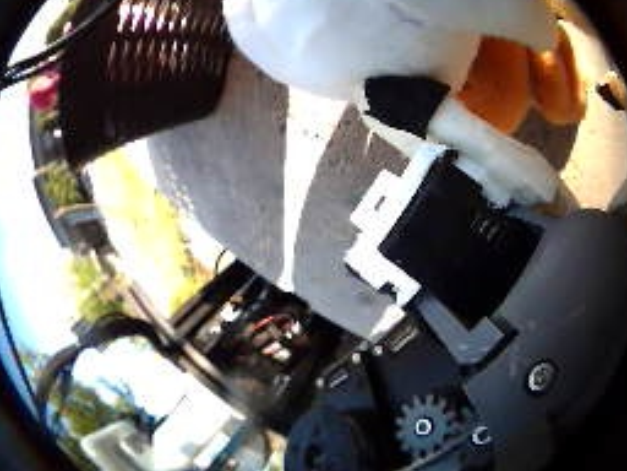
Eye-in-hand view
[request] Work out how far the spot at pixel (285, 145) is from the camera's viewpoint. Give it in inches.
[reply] Approximately 5.7 inches.
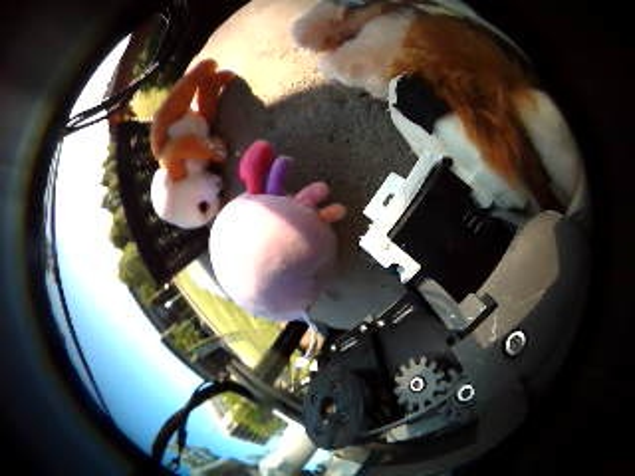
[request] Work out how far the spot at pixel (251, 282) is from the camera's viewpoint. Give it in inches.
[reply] Approximately 3.2 inches.
